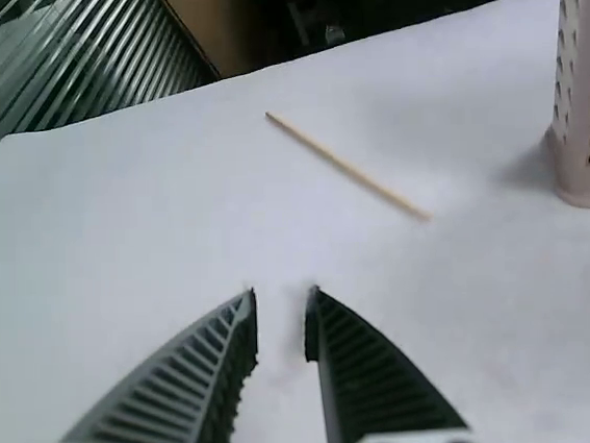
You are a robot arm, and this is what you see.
Find the depth of the basket located at [588, 98]. (in meters)
=> 0.225 metres.
Find the depth of point [7, 183]. (in meters)
=> 0.541 metres.
Find the depth of point [324, 198]. (in meters)
=> 0.329 metres.
Find the depth of point [384, 398]. (in meters)
=> 0.091 metres.
